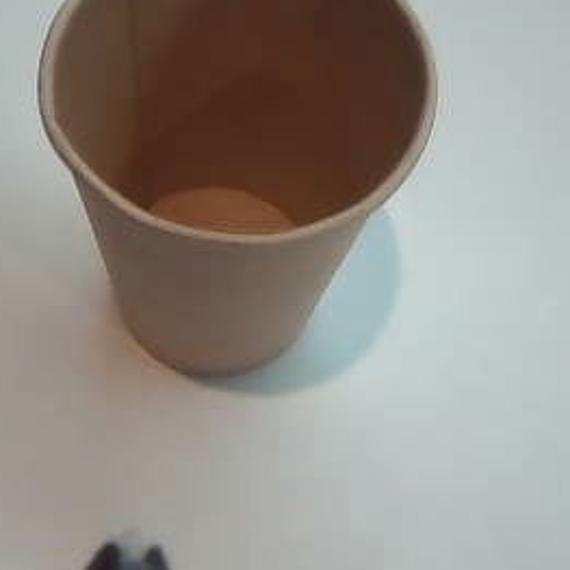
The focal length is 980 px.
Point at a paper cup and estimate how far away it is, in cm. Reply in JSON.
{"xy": [237, 81], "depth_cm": 24.0}
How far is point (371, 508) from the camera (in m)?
0.236
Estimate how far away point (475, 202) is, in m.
0.284
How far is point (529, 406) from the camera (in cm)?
25.2
